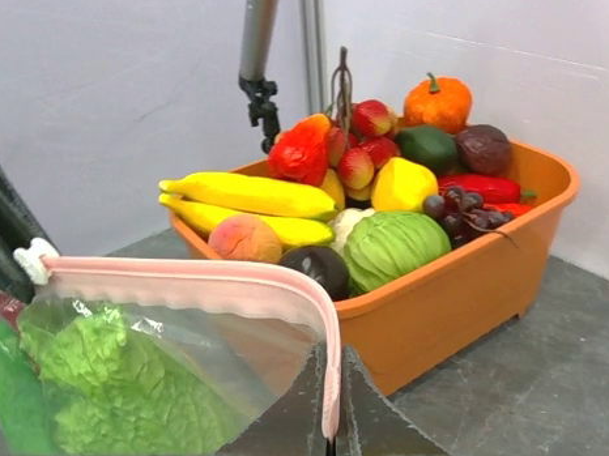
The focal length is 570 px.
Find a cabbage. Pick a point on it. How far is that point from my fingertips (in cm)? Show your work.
Where the fingertips would meet: at (333, 355), depth ≈ 15.0 cm
Cabbage: at (397, 241), depth ≈ 45.5 cm
Ahead = object depth - fingertip depth = 45.5 - 15.0 = 30.5 cm
Right of the fingertips ≈ 4.8 cm
Down from the fingertips ≈ -5.8 cm
Total distance = √(ahead² + right² + down²) = √(30.5² + 4.8² + (-5.8)²) = 31.4 cm
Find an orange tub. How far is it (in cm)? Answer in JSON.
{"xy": [409, 323], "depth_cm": 48.1}
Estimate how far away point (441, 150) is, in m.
0.61
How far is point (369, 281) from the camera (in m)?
0.46
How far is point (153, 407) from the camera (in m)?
0.18
